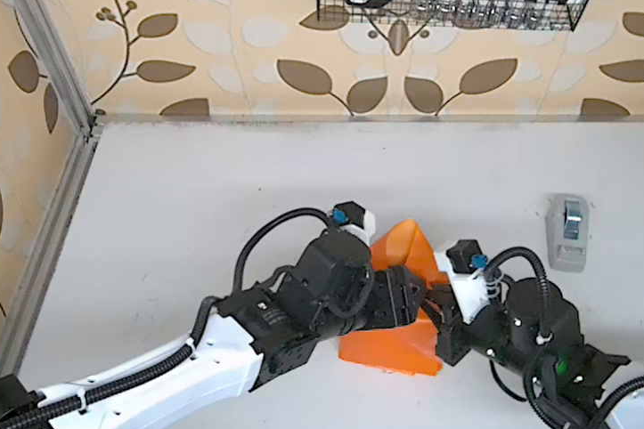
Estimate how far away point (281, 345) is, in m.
0.590
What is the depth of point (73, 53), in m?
1.159
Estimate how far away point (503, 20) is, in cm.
90.6
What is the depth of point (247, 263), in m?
0.749
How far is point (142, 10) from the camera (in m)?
1.090
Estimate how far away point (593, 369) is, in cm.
66.6
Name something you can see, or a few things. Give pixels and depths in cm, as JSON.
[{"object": "aluminium frame post", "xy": [84, 111], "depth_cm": 124.1}, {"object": "grey tape dispenser", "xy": [567, 214], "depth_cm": 101.9}]
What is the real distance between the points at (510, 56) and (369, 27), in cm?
25.9
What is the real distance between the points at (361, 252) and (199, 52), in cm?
62.7
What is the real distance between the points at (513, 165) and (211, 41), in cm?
58.6
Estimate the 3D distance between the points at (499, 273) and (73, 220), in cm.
73.7
